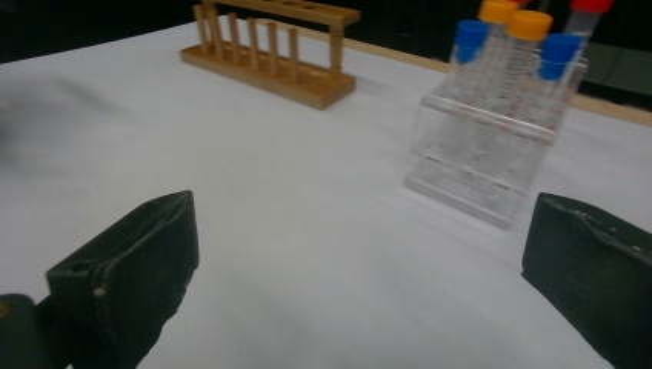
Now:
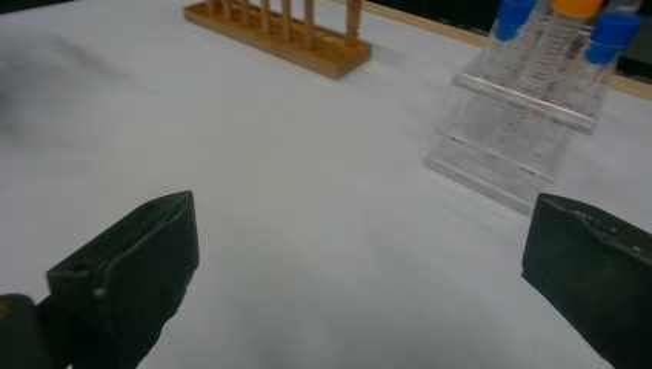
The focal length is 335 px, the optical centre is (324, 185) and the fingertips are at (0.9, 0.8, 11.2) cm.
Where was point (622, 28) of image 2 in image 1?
[565, 46]
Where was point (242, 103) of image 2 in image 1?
[230, 133]
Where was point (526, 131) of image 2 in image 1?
[498, 148]
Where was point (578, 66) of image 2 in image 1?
[537, 85]
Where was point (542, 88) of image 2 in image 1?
[507, 106]
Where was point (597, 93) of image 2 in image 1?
[558, 109]
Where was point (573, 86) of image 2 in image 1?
[534, 103]
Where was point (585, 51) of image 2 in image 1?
[539, 70]
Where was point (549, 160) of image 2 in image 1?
[522, 175]
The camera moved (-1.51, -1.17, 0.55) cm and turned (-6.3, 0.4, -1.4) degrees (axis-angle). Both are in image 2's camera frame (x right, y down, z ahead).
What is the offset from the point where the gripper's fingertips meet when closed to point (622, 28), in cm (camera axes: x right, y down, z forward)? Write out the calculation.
Same point in image 1: (565, 46)
Lens distortion: small
Corrected for the turn = (565, 46) rotated by (6.3, -0.4, 1.4) degrees = (578, 8)
Parallax in x = 578 - 622 = -44 px
Pixels from centre = 578 - 324 = 254 px
Depth = (focal length × move right - pixels from centre × move ahead) / parallax = (335 × (-1.51) - 254 × 0.55) / (-44) = (-505.85 - 139.7) / (-44) = -645.55 / (-44) = 14.7 cm
Right of the camera = (x - centre x) × depth / focal length = (622 - 324) × 14.7 / 335 = 13.1 cm
Down from the camera = (y - centre y) × depth / focal length = (28 - 185) × 14.7 / 335 = -6.9 cm
From the fingertips = (right, down, depth) - fingertips = (13.1, -6.9, 14.7) - (0.9, 0.8, 11.2) = (12.2, -7.7, 3.5) cm
Between the fingers? no
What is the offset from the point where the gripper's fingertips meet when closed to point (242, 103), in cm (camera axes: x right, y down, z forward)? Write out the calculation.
Same point in image 1: (230, 133)
Lens distortion: small
Corrected for the turn = (230, 133) rotated by (6.3, -0.4, 1.4) degrees = (227, 92)
Parallax in x = 227 - 242 = -15 px
Pixels from centre = 227 - 324 = -97 px
Depth = (focal length × move right - pixels from centre × move ahead) / parallax = (335 × (-1.51) - (-97) × 0.55) / (-15) = (-505.85 - (-53.35)) / (-15) = -452.5 / (-15) = 30.2 cm
Right of the camera = (x - centre x) × depth / focal length = (242 - 324) × 30.2 / 335 = -7.4 cm
Down from the camera = (y - centre y) × depth / focal length = (103 - 185) × 30.2 / 335 = -7.4 cm
From the fingertips = (right, down, depth) - fingertips = (-7.4, -7.4, 30.2) - (0.9, 0.8, 11.2) = (-8.3, -8.2, 19.0) cm
Between the fingers? no
